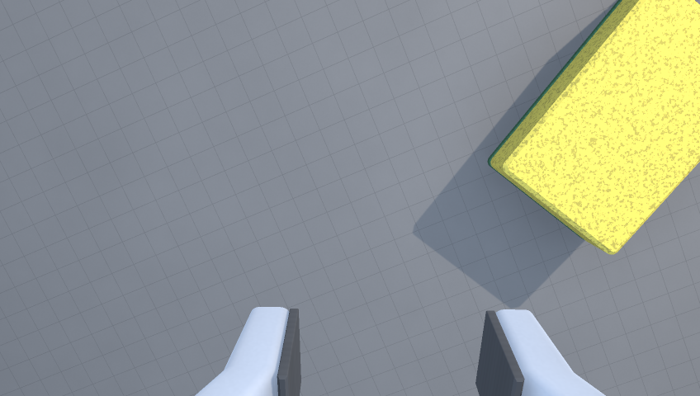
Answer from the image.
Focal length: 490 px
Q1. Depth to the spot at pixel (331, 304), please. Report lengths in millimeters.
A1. It's about 288mm away.

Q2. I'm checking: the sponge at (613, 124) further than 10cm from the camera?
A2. Yes

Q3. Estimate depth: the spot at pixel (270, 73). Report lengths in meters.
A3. Close to 0.268m.

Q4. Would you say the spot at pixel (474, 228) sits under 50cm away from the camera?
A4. Yes

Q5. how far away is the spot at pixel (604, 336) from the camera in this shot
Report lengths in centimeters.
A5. Its depth is about 28.6cm.

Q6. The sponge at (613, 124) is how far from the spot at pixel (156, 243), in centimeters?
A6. It comes to 25.0cm.

